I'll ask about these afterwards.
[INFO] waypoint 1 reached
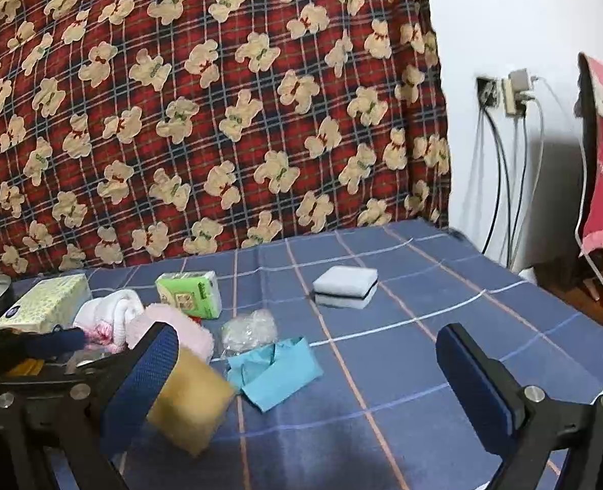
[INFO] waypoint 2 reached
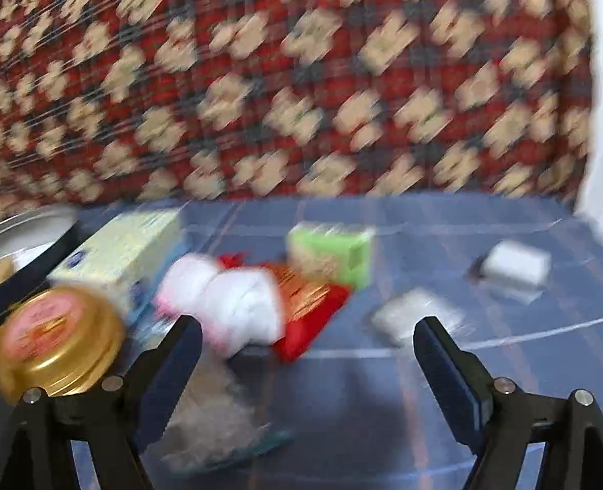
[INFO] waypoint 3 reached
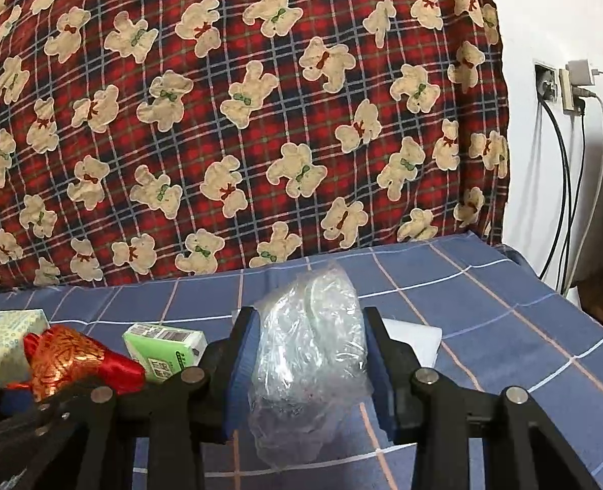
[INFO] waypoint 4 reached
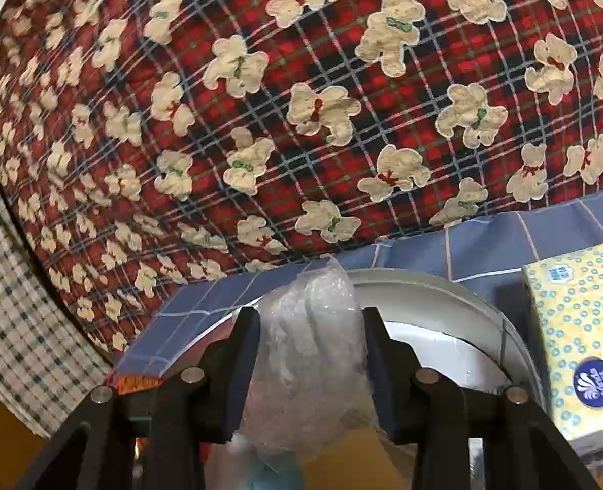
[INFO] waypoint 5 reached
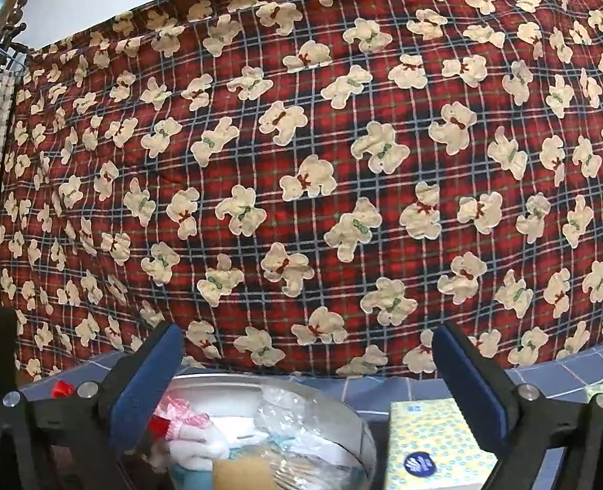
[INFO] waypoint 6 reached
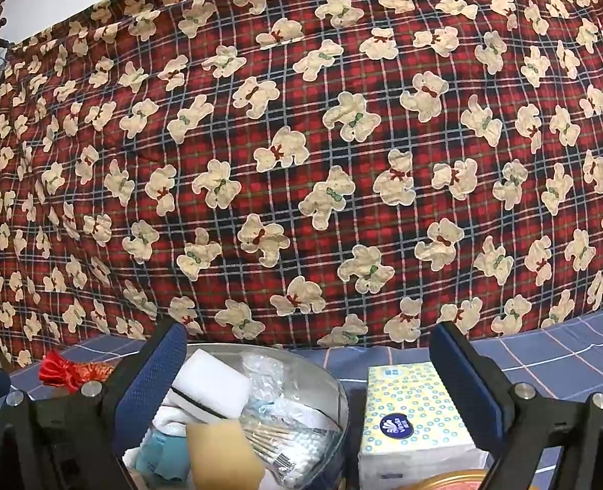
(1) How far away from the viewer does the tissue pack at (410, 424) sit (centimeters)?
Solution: Somewhere near 18.6 centimeters.
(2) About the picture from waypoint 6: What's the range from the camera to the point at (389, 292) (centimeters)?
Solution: It's about 42.2 centimeters away.
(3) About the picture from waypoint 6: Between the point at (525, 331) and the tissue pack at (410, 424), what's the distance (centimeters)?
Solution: Around 35.2 centimeters, point to point.
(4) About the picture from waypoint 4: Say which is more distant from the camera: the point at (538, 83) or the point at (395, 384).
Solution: The point at (538, 83) is the farther one.
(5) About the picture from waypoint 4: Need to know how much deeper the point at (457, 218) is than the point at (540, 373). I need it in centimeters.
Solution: Approximately 19.9 centimeters.
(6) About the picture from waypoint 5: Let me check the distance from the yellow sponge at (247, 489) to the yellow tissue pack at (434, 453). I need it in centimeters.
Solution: Best guess: 13.7 centimeters.
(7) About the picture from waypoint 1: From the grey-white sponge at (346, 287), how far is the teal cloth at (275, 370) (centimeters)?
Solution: approx 13.6 centimeters
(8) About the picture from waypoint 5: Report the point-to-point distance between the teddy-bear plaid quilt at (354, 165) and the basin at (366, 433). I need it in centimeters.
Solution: My estimate is 31.6 centimeters.
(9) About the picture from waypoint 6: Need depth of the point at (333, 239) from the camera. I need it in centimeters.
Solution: Estimated at 41.8 centimeters.
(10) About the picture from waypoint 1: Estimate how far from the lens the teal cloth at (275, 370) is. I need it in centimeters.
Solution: About 22.0 centimeters from the camera.
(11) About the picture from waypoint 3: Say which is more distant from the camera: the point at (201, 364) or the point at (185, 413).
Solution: The point at (201, 364) sits farther back.
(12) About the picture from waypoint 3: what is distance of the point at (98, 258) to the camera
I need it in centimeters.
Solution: It's 38.7 centimeters away.
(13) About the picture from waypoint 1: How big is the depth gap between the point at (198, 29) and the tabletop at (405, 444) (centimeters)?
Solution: Looks like 23.9 centimeters.
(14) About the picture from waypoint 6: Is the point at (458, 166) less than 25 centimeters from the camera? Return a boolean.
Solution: false
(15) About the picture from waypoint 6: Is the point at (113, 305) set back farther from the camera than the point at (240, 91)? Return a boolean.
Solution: true
